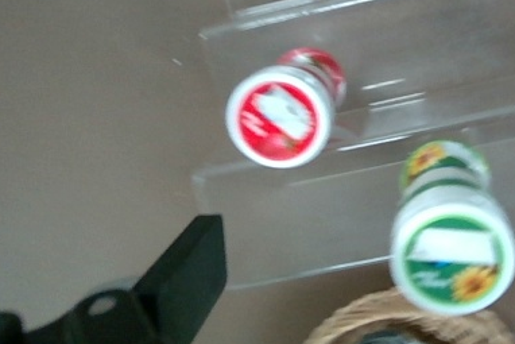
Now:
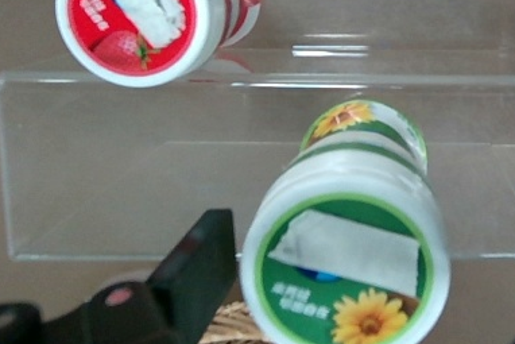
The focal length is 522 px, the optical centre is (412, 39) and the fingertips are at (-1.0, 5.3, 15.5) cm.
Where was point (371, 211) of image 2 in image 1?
[461, 223]
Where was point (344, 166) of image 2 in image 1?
[439, 198]
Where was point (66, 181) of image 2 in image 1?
[252, 232]
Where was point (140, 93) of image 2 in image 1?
[293, 168]
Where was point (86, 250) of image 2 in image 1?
[272, 275]
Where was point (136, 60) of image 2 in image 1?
[286, 150]
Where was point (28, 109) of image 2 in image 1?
[220, 191]
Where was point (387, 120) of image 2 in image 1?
[455, 153]
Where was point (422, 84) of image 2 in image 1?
[473, 120]
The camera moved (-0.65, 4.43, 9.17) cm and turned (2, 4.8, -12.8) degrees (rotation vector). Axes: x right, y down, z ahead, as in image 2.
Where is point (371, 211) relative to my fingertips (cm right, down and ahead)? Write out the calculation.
In image 1: (461, 223)
Lens distortion: small
With the camera's turn undone = (461, 223) rotated by (-2, -4.8, 12.8) degrees = (373, 245)
Shift in y = 245 - 211 = 34 px
Pixels from centre = 245 - 39 = 206 px
Depth = (focal length * move down - pixels from centre * move ahead) / shift = (522 * 4.43 - 206 * 9.17) / 34 = (2312.46 - 1889.02) / 34 = 423.44 / 34 = 12.5 cm
Right of the camera = (x - centre x) * depth / focal length = (371 - 412) * 12.5 / 522 = -1.0 cm
Down from the camera = (y - centre y) * depth / focal length = (211 - 39) * 12.5 / 522 = 4.1 cm
From the fingertips = (right, down, depth) - fingertips = (-1.0, 4.1, 12.5) - (-1.0, 5.3, 15.5) = (0.0, -1.2, -3.0) cm
If I closed now, would that point be between the fingertips? maybe
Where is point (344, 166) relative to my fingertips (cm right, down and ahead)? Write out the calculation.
In image 1: (439, 198)
Lens distortion: small
With the camera's turn undone = (439, 198) rotated by (-2, -4.8, 12.8) degrees = (357, 216)
Shift in y = 216 - 166 = 50 px
Pixels from centre = 216 - 39 = 177 px
Depth = (focal length * move down - pixels from centre * move ahead) / shift = (522 * 4.43 - 177 * 9.17) / 50 = (2312.46 - 1623.09) / 50 = 689.37 / 50 = 13.8 cm
Right of the camera = (x - centre x) * depth / focal length = (344 - 412) * 13.8 / 522 = -1.8 cm
Down from the camera = (y - centre y) * depth / focal length = (166 - 39) * 13.8 / 522 = 3.4 cm
From the fingertips = (right, down, depth) - fingertips = (-1.8, 3.4, 13.8) - (-1.0, 5.3, 15.5) = (-0.8, -1.9, -1.7) cm
If I closed now, would that point be between the fingertips? no
